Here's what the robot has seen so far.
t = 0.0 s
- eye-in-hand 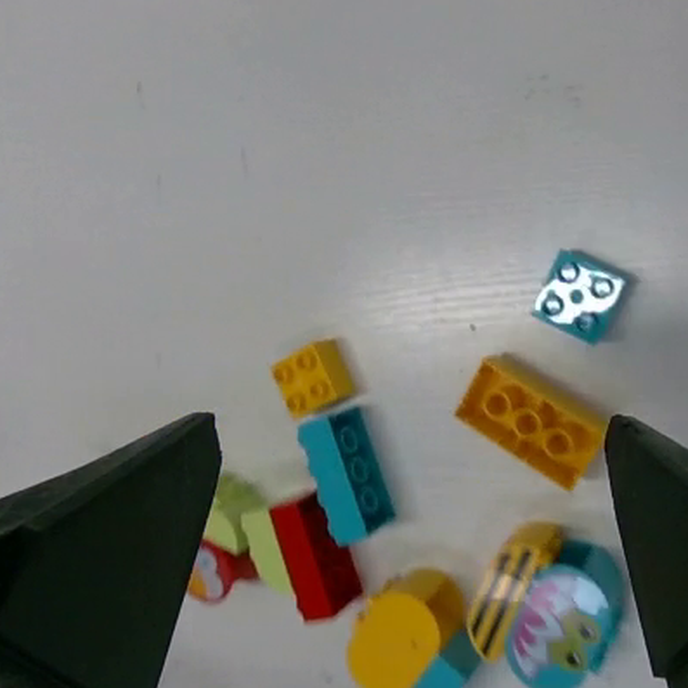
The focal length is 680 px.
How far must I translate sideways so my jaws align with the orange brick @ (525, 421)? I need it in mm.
right: 46 millimeters

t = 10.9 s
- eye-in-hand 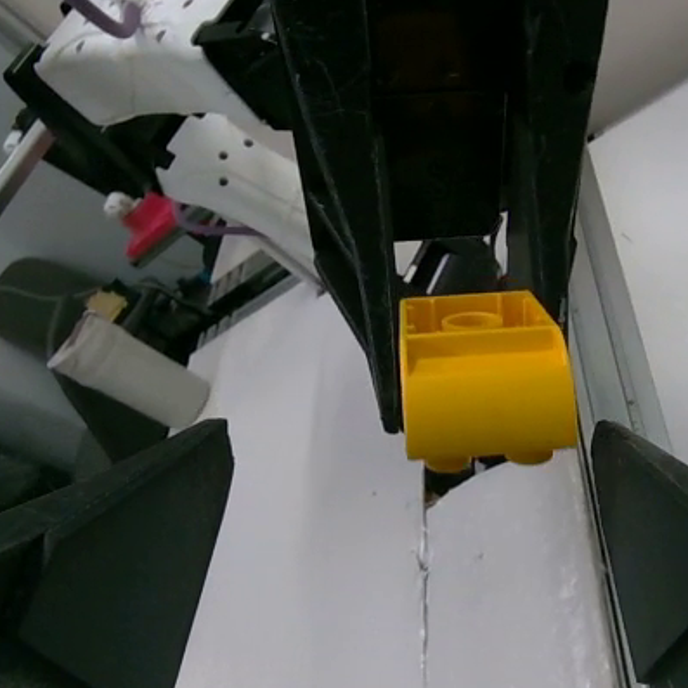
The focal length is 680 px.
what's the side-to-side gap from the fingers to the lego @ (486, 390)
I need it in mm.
right: 15 millimeters

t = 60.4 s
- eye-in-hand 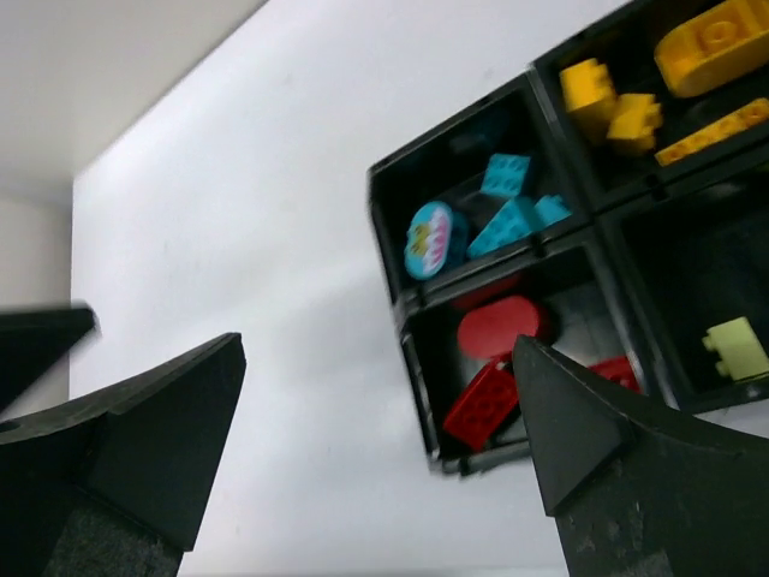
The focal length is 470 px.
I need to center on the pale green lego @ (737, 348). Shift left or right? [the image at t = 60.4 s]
right

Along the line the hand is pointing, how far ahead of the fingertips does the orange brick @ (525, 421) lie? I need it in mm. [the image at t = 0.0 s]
92 millimeters

